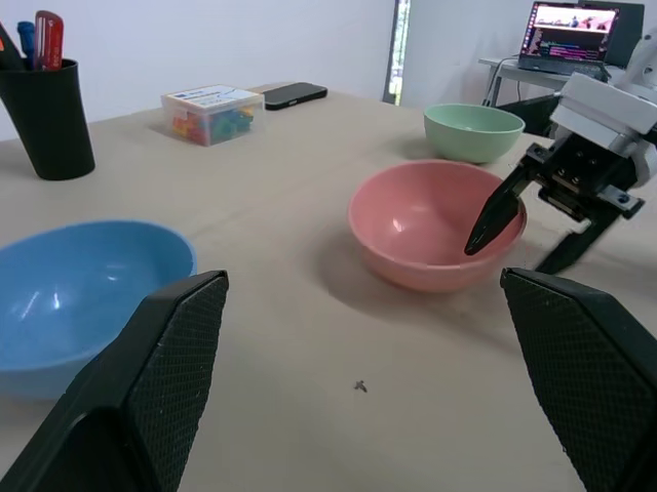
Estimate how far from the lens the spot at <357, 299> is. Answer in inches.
12.3 in.

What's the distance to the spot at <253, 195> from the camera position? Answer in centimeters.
45.5 cm.

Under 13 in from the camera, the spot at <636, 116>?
Yep.

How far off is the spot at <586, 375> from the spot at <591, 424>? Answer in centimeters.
0.8 cm.

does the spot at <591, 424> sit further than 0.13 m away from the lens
Nope.

